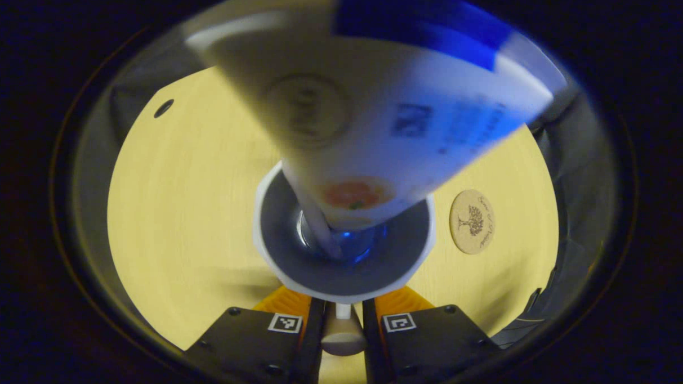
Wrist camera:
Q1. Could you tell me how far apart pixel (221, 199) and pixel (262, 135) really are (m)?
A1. roughly 0.10 m

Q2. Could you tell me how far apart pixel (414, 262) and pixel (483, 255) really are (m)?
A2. roughly 0.22 m

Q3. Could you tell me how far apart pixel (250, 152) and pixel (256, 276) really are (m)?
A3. roughly 0.16 m

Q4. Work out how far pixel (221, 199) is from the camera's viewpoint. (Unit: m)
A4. roughly 0.17 m

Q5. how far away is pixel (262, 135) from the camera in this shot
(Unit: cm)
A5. roughly 20 cm

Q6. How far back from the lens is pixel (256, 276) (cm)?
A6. roughly 15 cm

